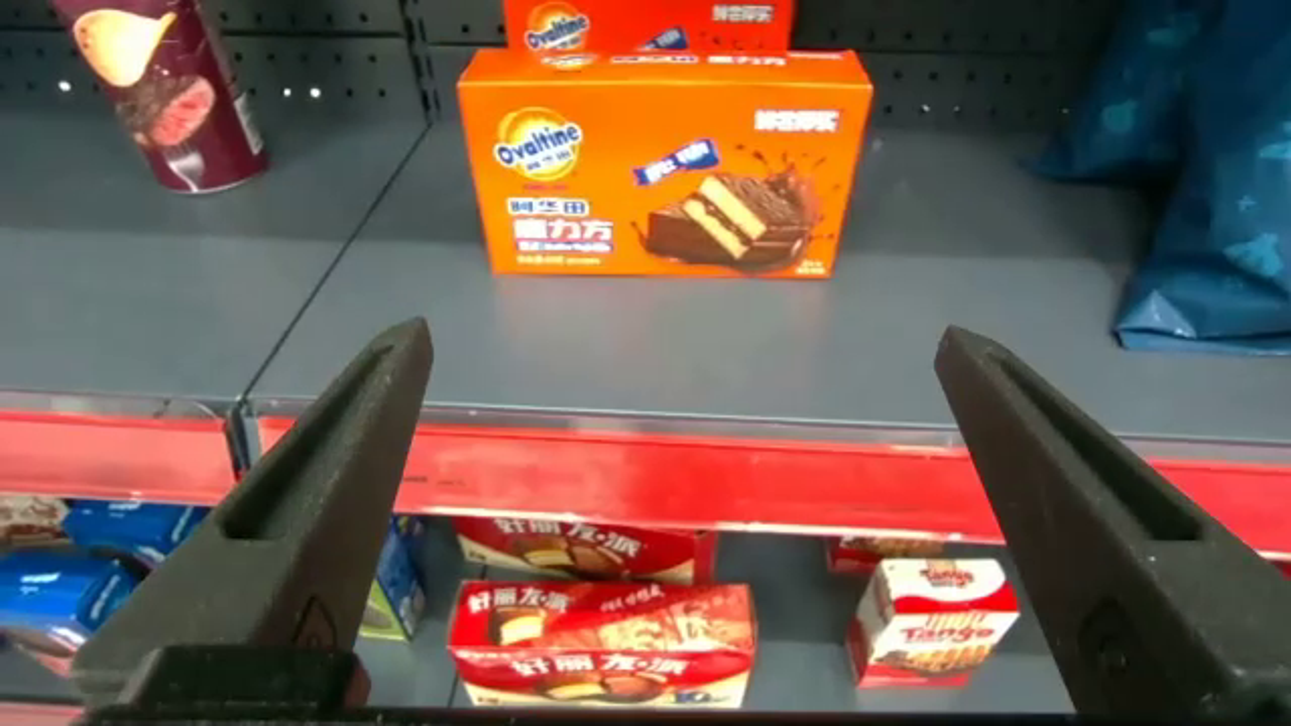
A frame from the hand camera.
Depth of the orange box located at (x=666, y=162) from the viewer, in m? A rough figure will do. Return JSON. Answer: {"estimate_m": 0.31}
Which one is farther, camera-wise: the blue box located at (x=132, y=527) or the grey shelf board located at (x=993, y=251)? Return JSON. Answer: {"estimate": "blue box"}
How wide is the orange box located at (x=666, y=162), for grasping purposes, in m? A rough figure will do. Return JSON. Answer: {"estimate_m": 0.10}
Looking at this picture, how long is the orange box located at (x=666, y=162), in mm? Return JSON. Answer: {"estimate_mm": 178}
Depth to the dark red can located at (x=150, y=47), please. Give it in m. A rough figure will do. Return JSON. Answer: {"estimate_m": 0.36}
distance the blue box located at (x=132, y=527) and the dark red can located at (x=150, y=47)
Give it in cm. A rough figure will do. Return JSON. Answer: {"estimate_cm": 41}
